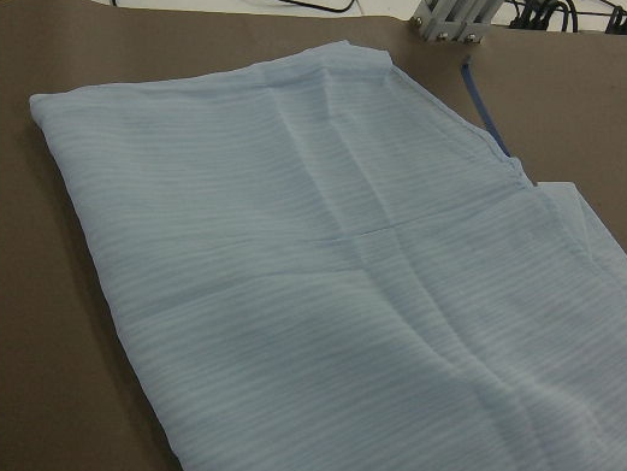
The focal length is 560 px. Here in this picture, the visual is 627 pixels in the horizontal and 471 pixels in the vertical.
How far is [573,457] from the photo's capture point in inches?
13.68

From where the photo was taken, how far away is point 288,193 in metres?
0.392

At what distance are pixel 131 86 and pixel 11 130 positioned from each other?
8.3 cm

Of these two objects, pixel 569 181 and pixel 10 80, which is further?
pixel 569 181

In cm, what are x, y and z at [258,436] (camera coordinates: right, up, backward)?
(-3.0, -10.8, -30.3)

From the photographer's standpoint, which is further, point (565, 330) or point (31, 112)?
point (565, 330)

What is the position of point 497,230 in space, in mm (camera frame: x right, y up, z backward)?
(141, 4, -434)

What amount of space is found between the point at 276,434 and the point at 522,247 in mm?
240

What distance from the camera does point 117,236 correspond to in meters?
0.334

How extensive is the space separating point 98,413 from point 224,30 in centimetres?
31.4

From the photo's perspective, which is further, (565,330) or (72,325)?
(565,330)

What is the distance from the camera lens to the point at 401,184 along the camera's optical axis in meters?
0.428

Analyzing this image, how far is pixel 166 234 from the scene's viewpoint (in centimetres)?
34.8

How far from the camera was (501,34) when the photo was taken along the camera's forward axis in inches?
22.47

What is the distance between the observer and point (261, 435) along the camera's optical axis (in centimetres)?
30.5

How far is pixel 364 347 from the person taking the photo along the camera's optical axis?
0.349 m

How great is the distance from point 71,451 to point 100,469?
0.017 metres

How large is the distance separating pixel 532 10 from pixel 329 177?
495 millimetres

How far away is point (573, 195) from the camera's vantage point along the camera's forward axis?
47.9 centimetres

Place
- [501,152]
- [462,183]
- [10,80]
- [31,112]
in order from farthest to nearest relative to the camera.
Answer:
[501,152]
[462,183]
[10,80]
[31,112]

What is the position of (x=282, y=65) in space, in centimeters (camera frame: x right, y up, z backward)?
(-2.4, 13.1, -42.8)

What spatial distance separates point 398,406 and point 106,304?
18.0 centimetres

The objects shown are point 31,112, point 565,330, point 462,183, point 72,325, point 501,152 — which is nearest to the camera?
point 72,325
